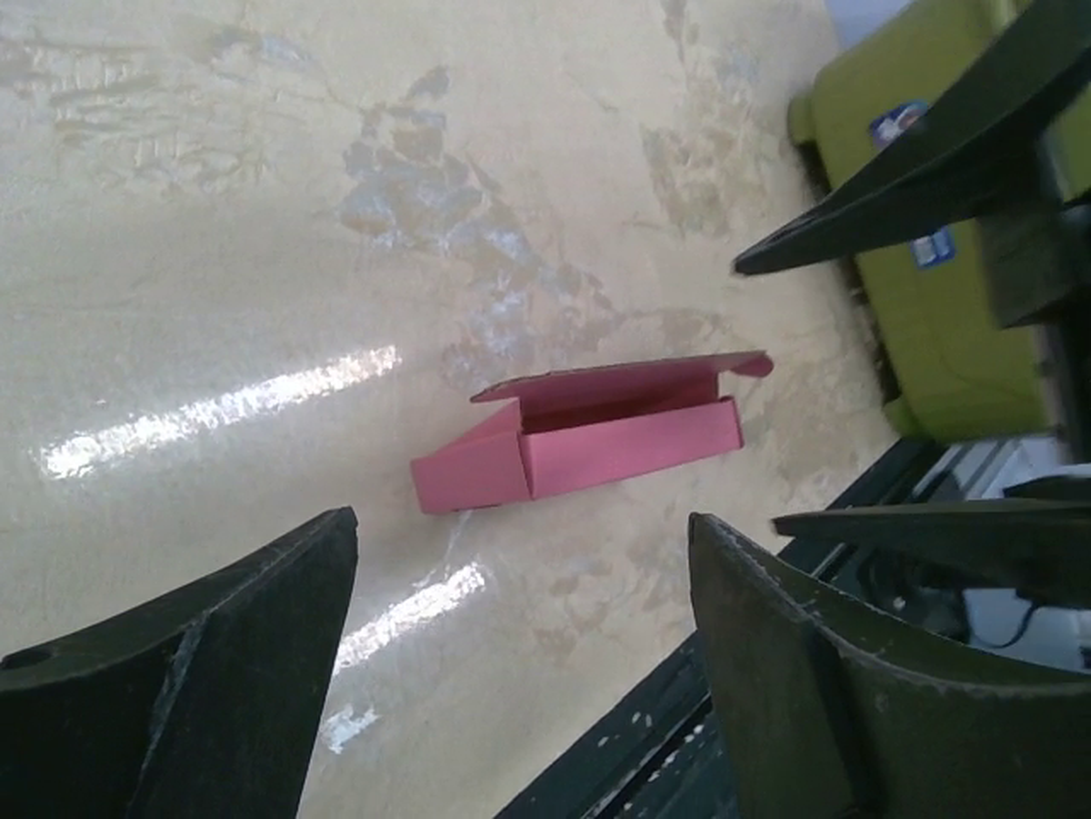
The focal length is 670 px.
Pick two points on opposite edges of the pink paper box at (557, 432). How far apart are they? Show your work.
True size ≈ 14.5 cm
Endpoints: (413, 460), (731, 400)
Apparent size = sqrt((731 - 413)^2 + (460 - 400)^2) = 324 px
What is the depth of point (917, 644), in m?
0.08
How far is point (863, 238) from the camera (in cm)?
21.1
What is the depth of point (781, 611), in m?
0.09
